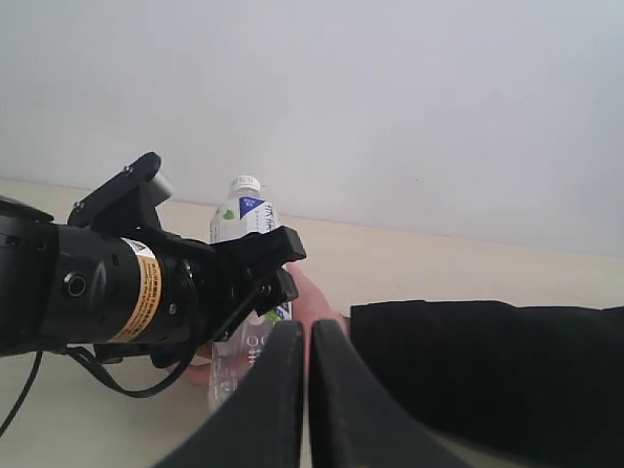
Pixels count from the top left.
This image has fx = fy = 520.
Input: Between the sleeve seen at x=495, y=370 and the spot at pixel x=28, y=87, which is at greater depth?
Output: It's the spot at pixel x=28, y=87.
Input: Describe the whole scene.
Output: A black robotic gripper reaches in from the left toward a clear bottle with a white cap on a pale surface. A hand is behind the bottle, with a black-sleeved arm extending to the right. A plain, light-coloured wall fills the background.
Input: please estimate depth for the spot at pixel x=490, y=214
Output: Maybe 713 mm.
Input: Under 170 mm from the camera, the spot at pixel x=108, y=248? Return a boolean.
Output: False
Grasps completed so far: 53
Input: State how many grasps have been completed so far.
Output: 53 grasps have been completed so far.
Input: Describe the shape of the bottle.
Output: Tall and roughly cylindrical
